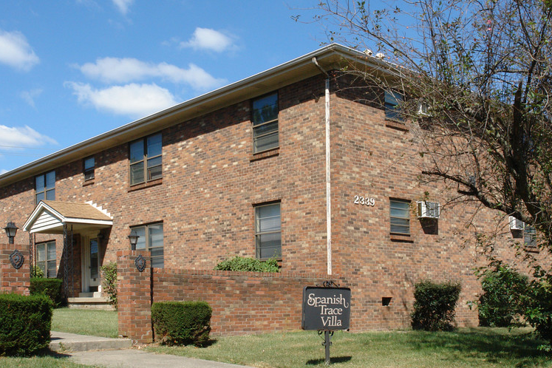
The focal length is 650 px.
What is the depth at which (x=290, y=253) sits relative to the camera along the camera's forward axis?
15.7 metres

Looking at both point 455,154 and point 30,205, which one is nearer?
point 455,154

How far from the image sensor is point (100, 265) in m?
23.0

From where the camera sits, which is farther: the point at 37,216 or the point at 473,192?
the point at 37,216

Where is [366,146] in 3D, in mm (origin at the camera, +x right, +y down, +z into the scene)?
(2172, -900, 15717)

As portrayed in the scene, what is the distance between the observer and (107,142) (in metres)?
22.4

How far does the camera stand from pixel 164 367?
28.7 feet

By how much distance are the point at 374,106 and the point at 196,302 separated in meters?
7.05

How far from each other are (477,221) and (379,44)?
415 inches

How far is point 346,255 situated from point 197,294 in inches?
145

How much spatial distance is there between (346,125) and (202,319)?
19.6ft

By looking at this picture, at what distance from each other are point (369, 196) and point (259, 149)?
330cm

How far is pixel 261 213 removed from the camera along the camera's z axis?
1677 centimetres

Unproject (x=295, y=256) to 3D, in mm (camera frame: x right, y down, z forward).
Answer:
(458, 1718, 15563)

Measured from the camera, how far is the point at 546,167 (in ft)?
31.1

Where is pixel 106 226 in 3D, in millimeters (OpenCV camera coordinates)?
(-5819, 1460, 22462)

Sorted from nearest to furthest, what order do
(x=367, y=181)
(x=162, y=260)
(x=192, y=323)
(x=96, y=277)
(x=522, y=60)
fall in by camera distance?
1. (x=522, y=60)
2. (x=192, y=323)
3. (x=367, y=181)
4. (x=162, y=260)
5. (x=96, y=277)

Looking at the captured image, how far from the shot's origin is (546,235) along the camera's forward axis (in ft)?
31.8

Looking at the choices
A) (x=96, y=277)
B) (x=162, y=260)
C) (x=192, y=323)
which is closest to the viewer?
(x=192, y=323)

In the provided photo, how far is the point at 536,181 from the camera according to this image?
33.1 feet

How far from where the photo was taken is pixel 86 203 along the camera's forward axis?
23762 mm

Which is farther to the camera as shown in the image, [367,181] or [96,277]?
[96,277]

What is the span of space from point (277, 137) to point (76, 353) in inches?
318
